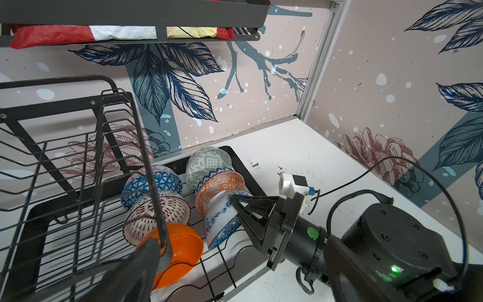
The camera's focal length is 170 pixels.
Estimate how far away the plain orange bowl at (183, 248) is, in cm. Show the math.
Real size ≈ 9.8 cm
Edges: (175, 282), (187, 225)
Size in the image = √((187 - 175)² + (282 - 225)²) = 58 px
Distance from the camera = focal length · real size / size in the image = 170 · 9.8 / 58 = 28.7 cm
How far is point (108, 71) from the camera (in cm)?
37.6
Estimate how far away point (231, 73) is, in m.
0.535
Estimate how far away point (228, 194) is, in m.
0.296
